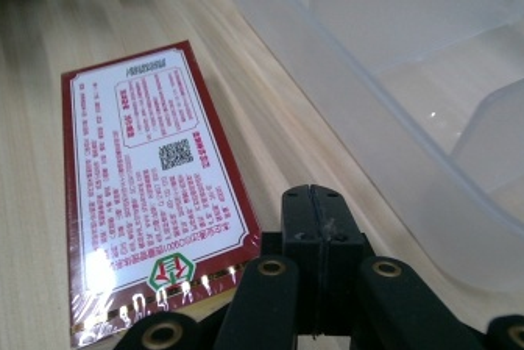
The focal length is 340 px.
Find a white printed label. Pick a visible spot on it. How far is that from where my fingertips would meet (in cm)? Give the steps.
Where the fingertips would meet: at (302, 207), depth ≈ 11.2 cm
White printed label: at (152, 188), depth ≈ 11.5 cm
Forward = object depth - fingertip depth = 11.5 - 11.2 = 0.3 cm
Right of the fingertips ≈ -5.1 cm
Down from the fingertips ≈ -0.6 cm
Distance = √(forward² + right² + down²) = √(0.3² + (-5.1)² + (-0.6)²) = 5.1 cm
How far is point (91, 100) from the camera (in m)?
0.141
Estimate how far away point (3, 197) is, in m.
0.145
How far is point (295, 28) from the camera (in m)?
0.126
